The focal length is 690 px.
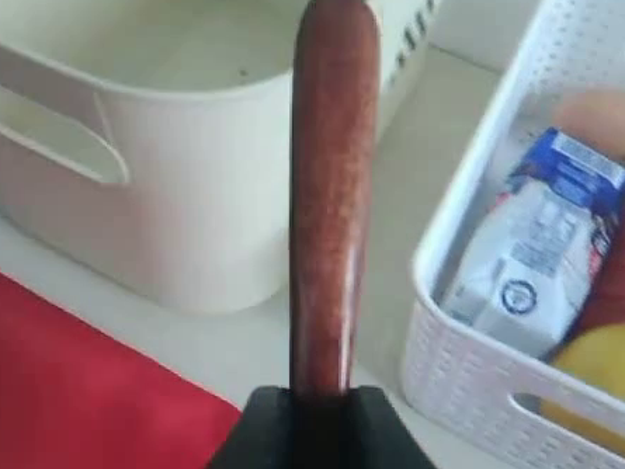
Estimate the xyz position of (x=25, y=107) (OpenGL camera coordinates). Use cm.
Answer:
(-14.1, 6.2, -34.4)

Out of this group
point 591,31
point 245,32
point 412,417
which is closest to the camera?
point 412,417

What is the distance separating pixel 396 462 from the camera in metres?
0.089

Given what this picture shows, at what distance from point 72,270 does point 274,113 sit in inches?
6.14

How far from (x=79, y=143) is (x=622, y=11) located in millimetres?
272

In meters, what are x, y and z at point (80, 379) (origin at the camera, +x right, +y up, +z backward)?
(-0.093, -0.059, -0.280)

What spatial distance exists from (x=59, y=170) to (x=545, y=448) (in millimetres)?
202

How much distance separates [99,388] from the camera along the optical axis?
0.278 metres

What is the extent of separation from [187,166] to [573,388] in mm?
134

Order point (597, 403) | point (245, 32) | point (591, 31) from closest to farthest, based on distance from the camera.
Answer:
point (597, 403) < point (591, 31) < point (245, 32)

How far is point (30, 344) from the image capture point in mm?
287

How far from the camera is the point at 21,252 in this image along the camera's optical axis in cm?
31.6

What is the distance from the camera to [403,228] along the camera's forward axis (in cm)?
34.3

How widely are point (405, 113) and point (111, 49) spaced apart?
0.166 m

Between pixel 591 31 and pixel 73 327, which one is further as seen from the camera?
pixel 591 31

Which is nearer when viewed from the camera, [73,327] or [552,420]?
[552,420]

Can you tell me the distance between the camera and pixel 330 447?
103 millimetres

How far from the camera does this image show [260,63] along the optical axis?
0.398 meters

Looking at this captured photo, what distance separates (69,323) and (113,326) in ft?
0.058

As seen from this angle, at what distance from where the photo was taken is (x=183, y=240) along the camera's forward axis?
0.248m

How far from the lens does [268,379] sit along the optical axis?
29.2 cm

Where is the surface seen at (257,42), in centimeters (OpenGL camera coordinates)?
(-3.2, 11.2, -40.7)
